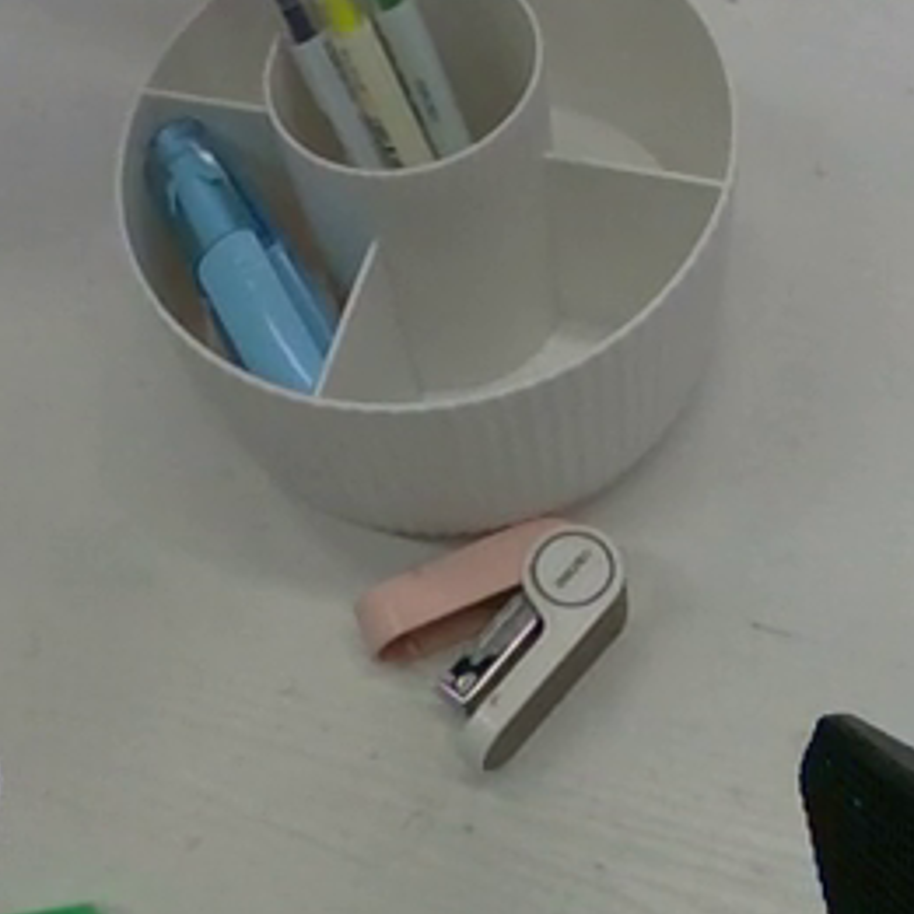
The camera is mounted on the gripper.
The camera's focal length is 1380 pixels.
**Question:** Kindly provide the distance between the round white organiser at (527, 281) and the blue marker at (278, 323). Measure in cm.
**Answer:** 6 cm.

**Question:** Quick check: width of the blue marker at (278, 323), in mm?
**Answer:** 22 mm.

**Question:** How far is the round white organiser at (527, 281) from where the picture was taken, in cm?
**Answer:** 35 cm.

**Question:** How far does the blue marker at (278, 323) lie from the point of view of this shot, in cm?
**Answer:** 33 cm.

